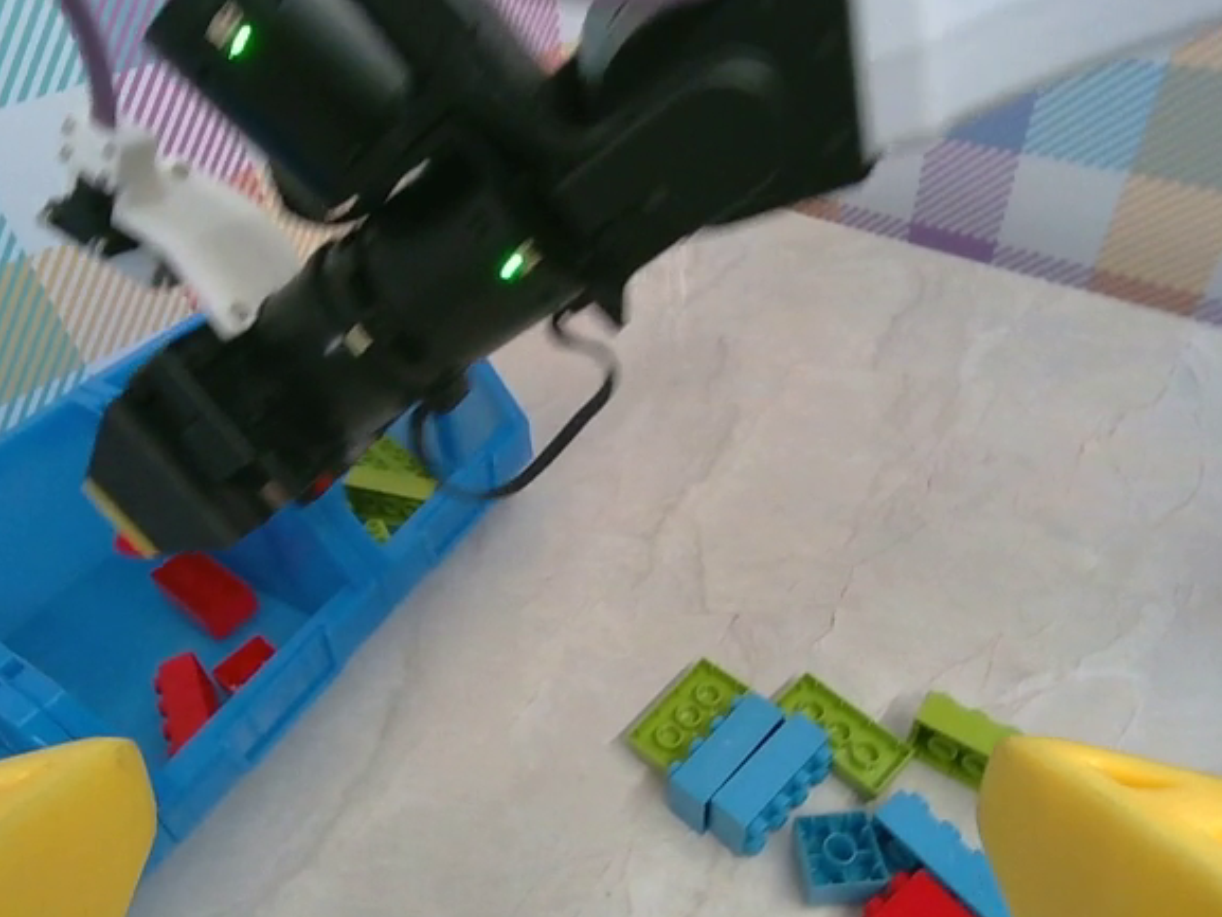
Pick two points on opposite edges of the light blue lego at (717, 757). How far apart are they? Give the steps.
True size ≈ 6.8 cm
Edges: (677, 815), (760, 697)
Size in pixels = sqrt((760 - 677)^2 + (815 - 697)^2) = 144 px
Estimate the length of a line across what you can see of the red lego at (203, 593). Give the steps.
True size ≈ 3.1 cm
Edges: (187, 610), (226, 571)
Size in pixels = sqrt((226 - 187)^2 + (610 - 571)^2) = 55 px
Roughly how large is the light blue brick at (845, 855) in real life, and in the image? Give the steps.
True size ≈ 3.7 cm
Edges: (798, 868), (878, 847)
Size in pixels = sqrt((878 - 798)^2 + (868 - 847)^2) = 83 px
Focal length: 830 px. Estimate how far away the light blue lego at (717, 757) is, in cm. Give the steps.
Distance = focal length * true size / size in pixels = 830 * 6.8 / 144 = 39.2 cm
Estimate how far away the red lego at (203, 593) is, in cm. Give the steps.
Distance = focal length * true size / size in pixels = 830 * 3.1 / 55 = 46.8 cm
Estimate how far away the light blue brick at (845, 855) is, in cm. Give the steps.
Distance = focal length * true size / size in pixels = 830 * 3.7 / 83 = 37.0 cm
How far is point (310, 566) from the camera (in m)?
0.463
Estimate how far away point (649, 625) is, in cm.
48.2
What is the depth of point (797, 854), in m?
0.365
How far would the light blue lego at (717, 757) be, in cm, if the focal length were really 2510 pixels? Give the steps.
Distance = focal length * true size / size in pixels = 2510 * 6.8 / 144 = 118.5 cm
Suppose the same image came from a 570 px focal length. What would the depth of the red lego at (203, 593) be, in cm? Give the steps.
Distance = focal length * true size / size in pixels = 570 * 3.1 / 55 = 32.1 cm
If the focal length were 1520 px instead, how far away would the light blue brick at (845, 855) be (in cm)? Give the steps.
Distance = focal length * true size / size in pixels = 1520 * 3.7 / 83 = 67.8 cm
